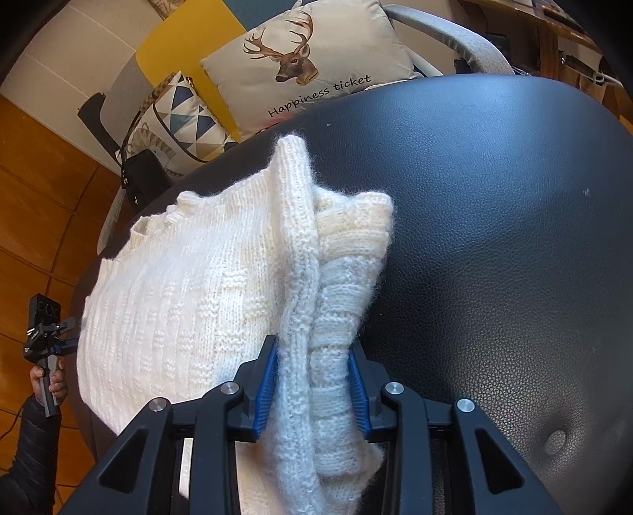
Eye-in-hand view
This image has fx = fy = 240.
estimated 3D distance, pixel 427,132 to pixel 355,348: 15.9 cm
closer: pixel 237,398 or pixel 355,348: pixel 237,398
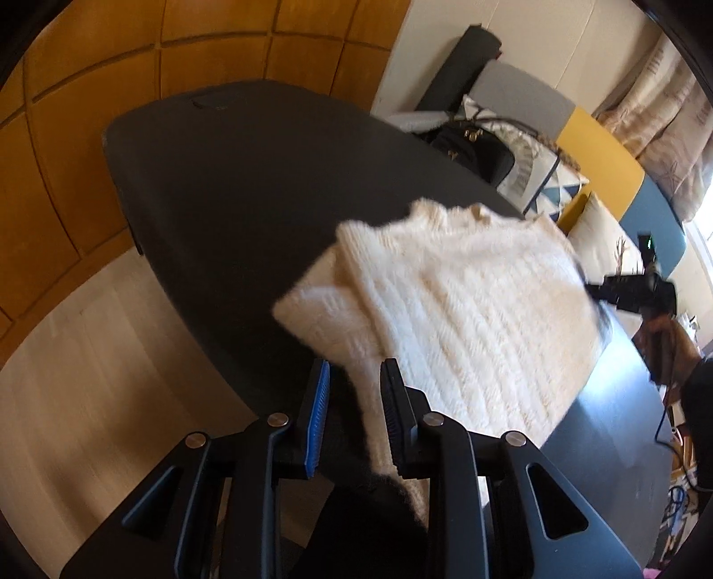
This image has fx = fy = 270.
estimated 3D distance, pixel 239,125 to pixel 482,328: 48.9 cm
closer: pixel 316,300 or pixel 245,250: pixel 316,300
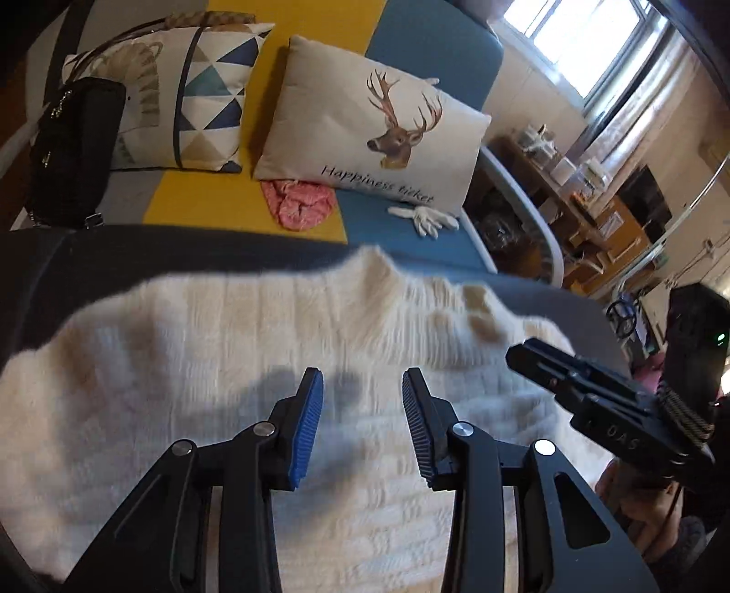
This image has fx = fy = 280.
estimated 3D distance, pixel 386,427 to pixel 215,475: 9.8 cm
closer: pixel 386,427 or pixel 226,385: pixel 226,385
